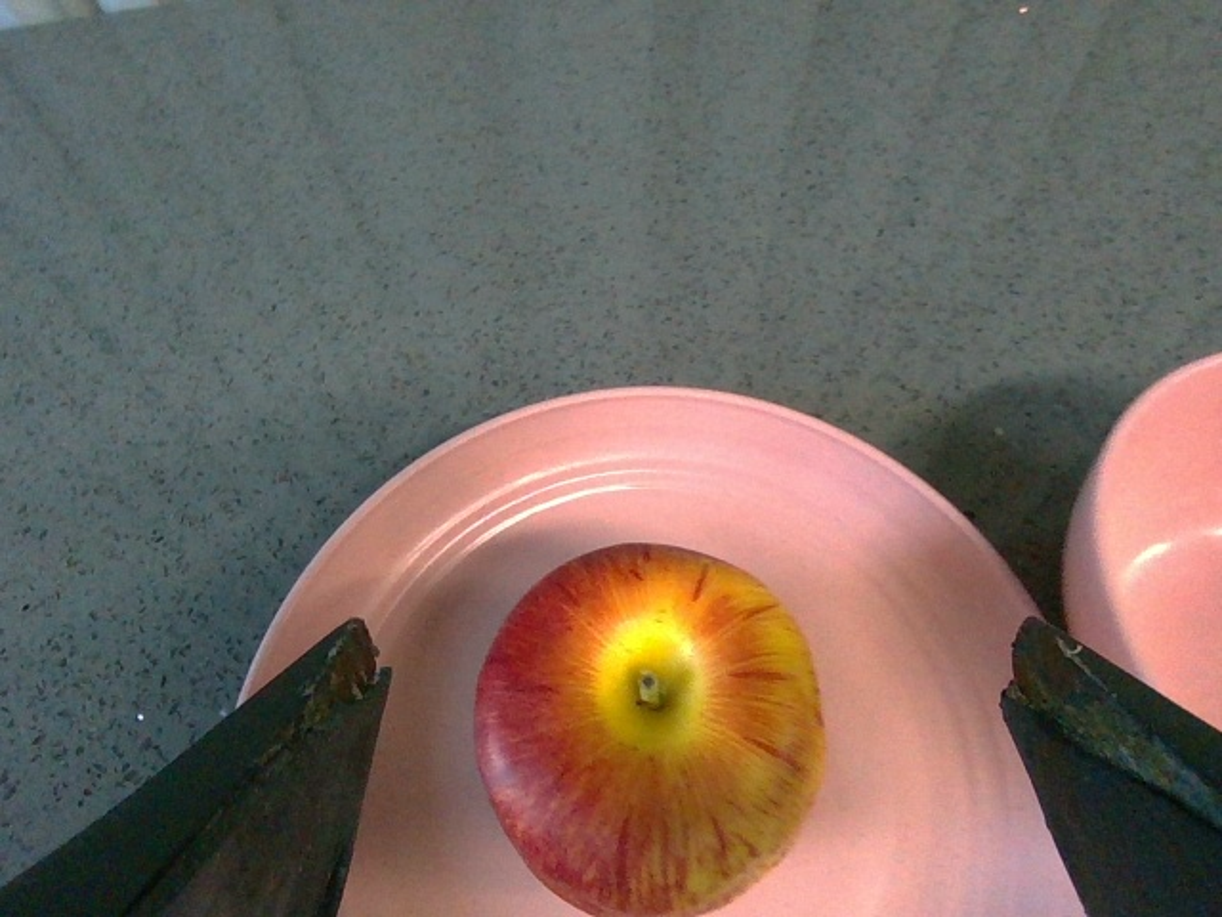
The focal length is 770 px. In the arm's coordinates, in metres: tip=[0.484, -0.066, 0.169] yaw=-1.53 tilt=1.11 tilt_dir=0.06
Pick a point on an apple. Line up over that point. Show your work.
Apple: pixel (652, 746)
Where the gripper would land: (663, 718)
Error right in the image ≈ -0.002 m
Error up in the image ≈ -0.005 m
Image right, in the arm's axes = (cos(yaw), sin(yaw)) = (cos(-1.53), sin(-1.53)) = (0.041, -0.999)
Image up, in the arm's axes = (-sin(yaw), cos(yaw)) = (0.999, 0.041)
Move = error right · image right + error up · image up = -0.002 · (0.041, -0.999) + (-0.005) · (0.999, 0.041) = (-0.005, 0.002) m
Goal = tip + move = (0.484, -0.066) + (-0.005, 0.002) = (0.479, -0.064) m
Distance to move = √((-0.005)² + 0.002²) = 0.005 m
Already lined up (within 0.02 m)? 0.005 < 0.02, so yes
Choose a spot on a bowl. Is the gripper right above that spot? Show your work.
Bowl: pixel (1142, 568)
Where the gripper would land: (663, 718)
Error right in the image ≈ 0.145 m
Error up in the image ≈ 0.061 m
Image right, in the arm's axes = (cos(yaw), sin(yaw)) = (cos(-1.53), sin(-1.53)) = (0.041, -0.999)
Image up, in the arm's axes = (-sin(yaw), cos(yaw)) = (0.999, 0.041)
Move = error right · image right + error up · image up = 0.145 · (0.041, -0.999) + 0.061 · (0.999, 0.041) = (0.067, -0.142) m
Goal = tip + move = (0.484, -0.066) + (0.067, -0.142) = (0.551, -0.208) m
Distance to move = √(0.067² + (-0.142)²) = 0.157 m
Lined up (within 0.02 m)? 0.157 ≥ 0.02, so no
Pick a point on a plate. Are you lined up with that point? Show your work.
Plate: pixel (909, 610)
Where the gripper would land: (663, 718)
Error right in the image ≈ 0.069 m
Error up in the image ≈ 0.043 m
Image right, in the arm's axes = (cos(yaw), sin(yaw)) = (cos(-1.53), sin(-1.53)) = (0.041, -0.999)
Image up, in the arm's axes = (-sin(yaw), cos(yaw)) = (0.999, 0.041)
Move = error right · image right + error up · image up = 0.069 · (0.041, -0.999) + 0.043 · (0.999, 0.041) = (0.046, -0.067) m
Goal = tip + move = (0.484, -0.066) + (0.046, -0.067) = (0.530, -0.133) m
Distance to move = √(0.046² + (-0.067)²) = 0.081 m
Lined up (within 0.02 m)? 0.081 ≥ 0.02, so no
